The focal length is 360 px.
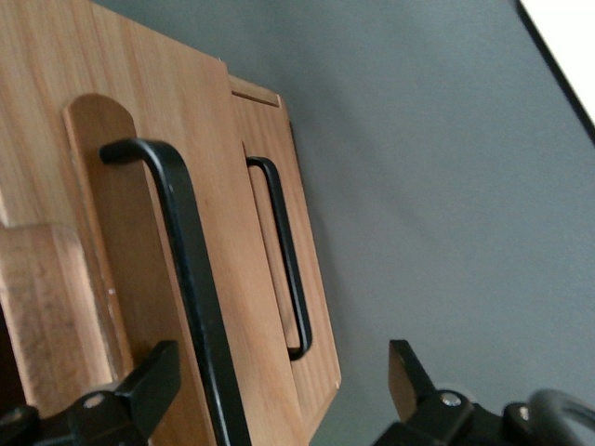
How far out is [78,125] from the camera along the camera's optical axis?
0.140m

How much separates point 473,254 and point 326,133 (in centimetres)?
19.4

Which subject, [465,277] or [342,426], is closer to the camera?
[465,277]

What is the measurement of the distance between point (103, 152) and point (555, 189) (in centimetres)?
34.7

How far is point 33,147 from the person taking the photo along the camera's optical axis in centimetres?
12.6

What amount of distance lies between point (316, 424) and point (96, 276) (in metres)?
0.289

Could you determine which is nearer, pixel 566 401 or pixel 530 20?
pixel 566 401

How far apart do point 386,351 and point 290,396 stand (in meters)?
0.172

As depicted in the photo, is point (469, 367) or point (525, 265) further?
point (469, 367)

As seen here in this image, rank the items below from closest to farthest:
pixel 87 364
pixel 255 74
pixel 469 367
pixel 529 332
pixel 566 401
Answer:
pixel 566 401
pixel 87 364
pixel 529 332
pixel 469 367
pixel 255 74

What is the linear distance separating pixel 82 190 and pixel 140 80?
0.073 metres

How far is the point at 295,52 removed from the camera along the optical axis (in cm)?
38.7

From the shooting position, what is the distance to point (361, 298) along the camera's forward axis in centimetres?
40.3

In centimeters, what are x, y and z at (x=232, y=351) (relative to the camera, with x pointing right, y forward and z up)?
(-4.0, 20.9, -7.5)

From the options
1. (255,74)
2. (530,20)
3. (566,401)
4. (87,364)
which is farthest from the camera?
(255,74)

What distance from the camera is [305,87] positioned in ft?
1.276

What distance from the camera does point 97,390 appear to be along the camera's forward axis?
101 mm

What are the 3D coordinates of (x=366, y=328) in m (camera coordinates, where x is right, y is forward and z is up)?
(0.074, 0.406, -0.119)

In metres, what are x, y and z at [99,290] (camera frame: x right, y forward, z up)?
(-0.076, 0.133, -0.025)

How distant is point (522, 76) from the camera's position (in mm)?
309

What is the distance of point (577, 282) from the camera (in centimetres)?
31.7

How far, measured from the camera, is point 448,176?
346 mm

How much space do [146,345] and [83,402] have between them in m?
0.044
